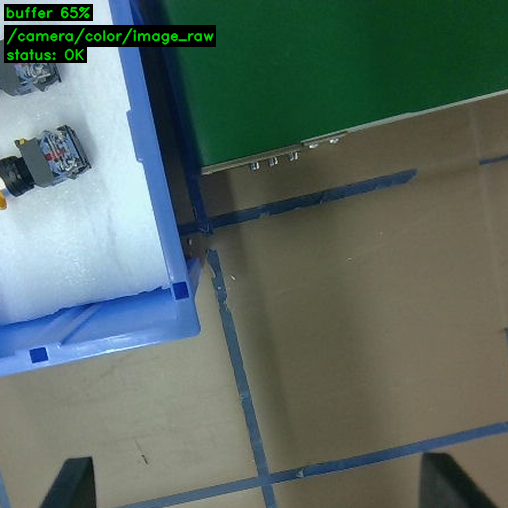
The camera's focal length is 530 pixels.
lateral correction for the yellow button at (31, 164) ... left
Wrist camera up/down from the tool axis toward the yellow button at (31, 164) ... up
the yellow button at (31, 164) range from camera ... 39.6cm
